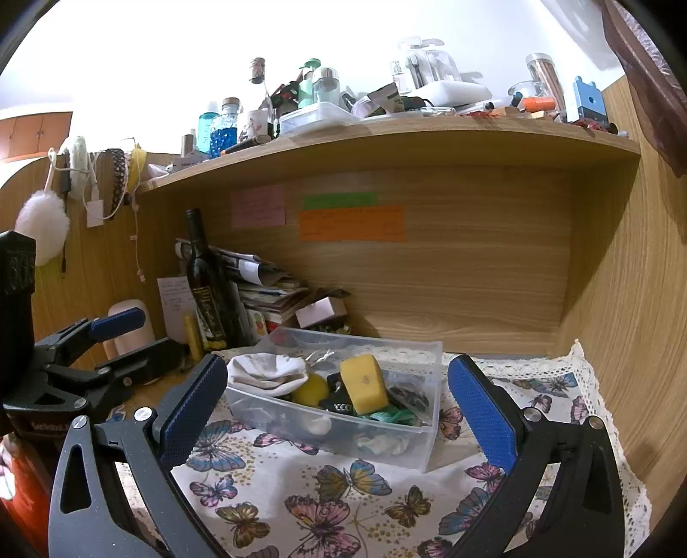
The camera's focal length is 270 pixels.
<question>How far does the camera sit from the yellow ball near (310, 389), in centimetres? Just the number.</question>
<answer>31.3</answer>
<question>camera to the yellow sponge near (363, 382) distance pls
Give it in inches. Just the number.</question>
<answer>9.8</answer>
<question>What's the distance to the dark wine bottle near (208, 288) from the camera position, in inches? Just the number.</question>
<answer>15.7</answer>
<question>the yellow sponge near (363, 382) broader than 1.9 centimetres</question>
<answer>Yes.</answer>
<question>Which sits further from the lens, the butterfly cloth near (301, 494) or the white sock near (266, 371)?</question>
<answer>white sock</answer>
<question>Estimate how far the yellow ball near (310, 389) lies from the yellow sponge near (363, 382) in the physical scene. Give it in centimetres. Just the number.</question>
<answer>9.5</answer>
